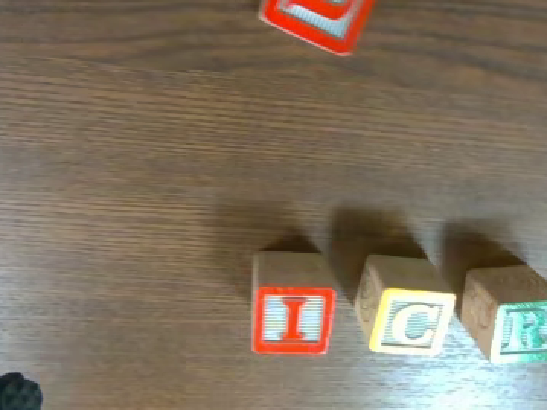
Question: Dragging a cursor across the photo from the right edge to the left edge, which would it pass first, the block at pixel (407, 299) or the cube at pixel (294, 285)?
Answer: the block

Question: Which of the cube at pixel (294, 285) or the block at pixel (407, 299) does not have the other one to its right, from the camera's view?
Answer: the block

